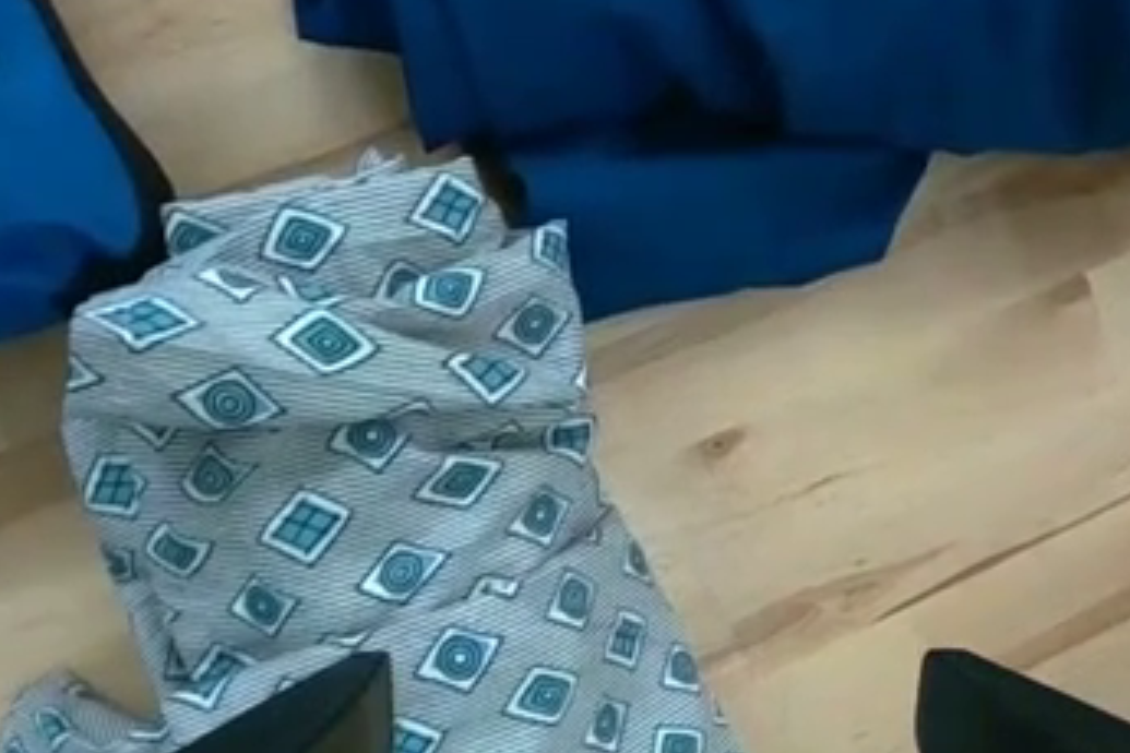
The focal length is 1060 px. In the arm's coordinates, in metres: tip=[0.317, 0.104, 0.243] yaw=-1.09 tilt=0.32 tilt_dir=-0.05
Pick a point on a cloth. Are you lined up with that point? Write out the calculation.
Cloth: at (715, 63)
Where the gripper would land: (499, 529)
Offset right in the picture ~ 0.065 m
Offset up in the picture ~ 0.132 m
Picture right, in the arm's axes = (cos(yaw), sin(yaw)) = (cos(-1.09), sin(-1.09)) = (0.462, -0.887)
Picture up, in the arm's axes = (-sin(yaw), cos(yaw)) = (0.887, 0.462)
Move = offset right * picture right + offset up * picture up = 0.065 * (0.462, -0.887) + 0.132 * (0.887, 0.462) = (0.147, 0.003) m
New position = tip + move = (0.317, 0.104) + (0.147, 0.003) = (0.464, 0.107) m
Distance to move = sqrt(0.147**2 + 0.003**2) = 0.147 m
Lined up (within 0.02 m)? 0.147 >= 0.02, so no
